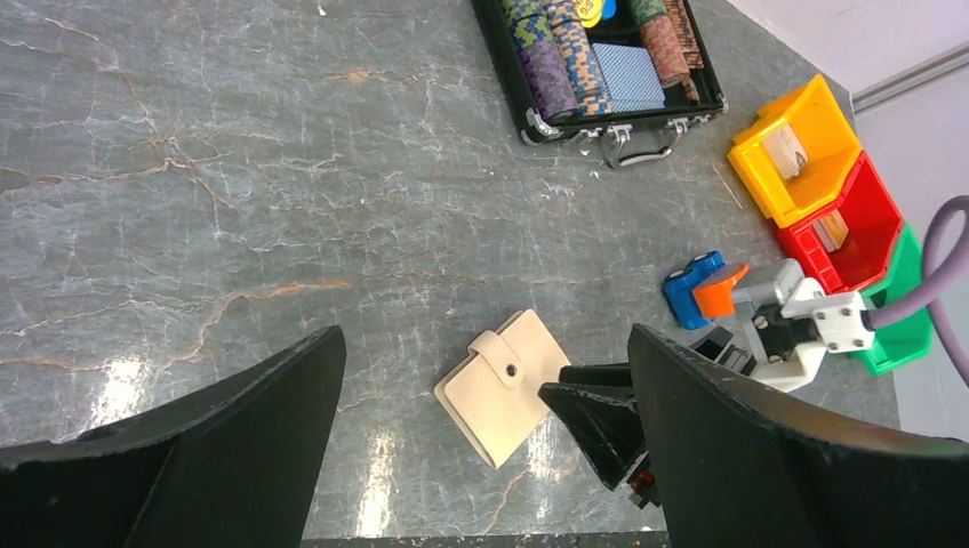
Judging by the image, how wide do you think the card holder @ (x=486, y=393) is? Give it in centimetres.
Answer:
10.5 cm
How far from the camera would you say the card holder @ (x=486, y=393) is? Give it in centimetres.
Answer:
36.3 cm
